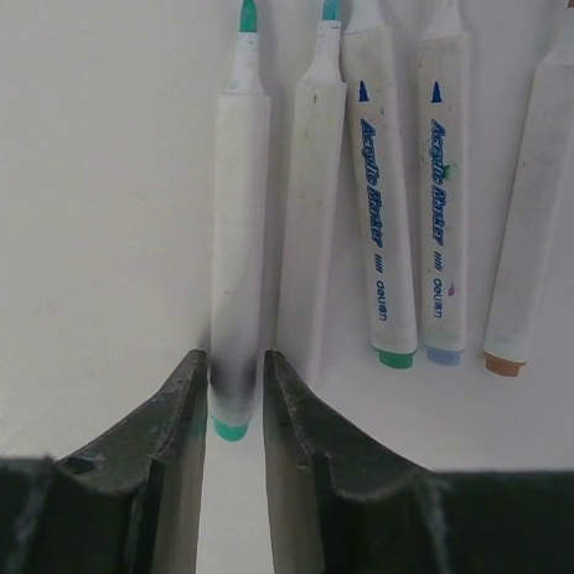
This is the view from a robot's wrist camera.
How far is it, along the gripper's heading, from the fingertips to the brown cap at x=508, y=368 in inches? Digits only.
0.3
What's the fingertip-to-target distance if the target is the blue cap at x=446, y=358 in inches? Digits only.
2.6
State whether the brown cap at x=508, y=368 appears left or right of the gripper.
right
